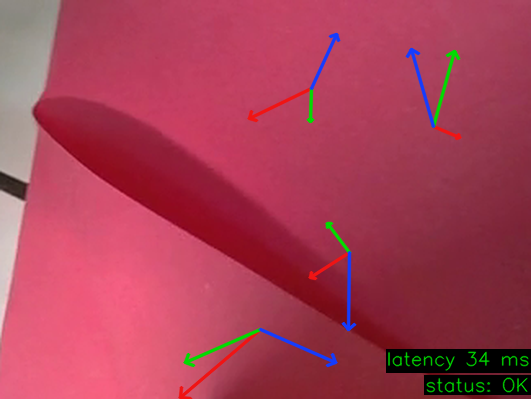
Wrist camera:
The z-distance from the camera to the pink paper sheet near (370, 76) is 3.3 in.
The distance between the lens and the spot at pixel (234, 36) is 3.7 in.
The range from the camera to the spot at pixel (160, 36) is 4.0 in.
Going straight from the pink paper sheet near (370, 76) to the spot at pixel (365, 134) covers 0.3 in.
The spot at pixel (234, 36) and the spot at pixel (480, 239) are 1.7 in apart.
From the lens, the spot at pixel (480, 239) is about 3.1 in away.
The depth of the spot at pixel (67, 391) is 4.9 in.
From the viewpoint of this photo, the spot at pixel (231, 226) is 3.9 in away.
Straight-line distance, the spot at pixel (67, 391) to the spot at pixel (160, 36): 2.8 in.
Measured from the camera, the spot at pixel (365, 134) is 3.3 in away.
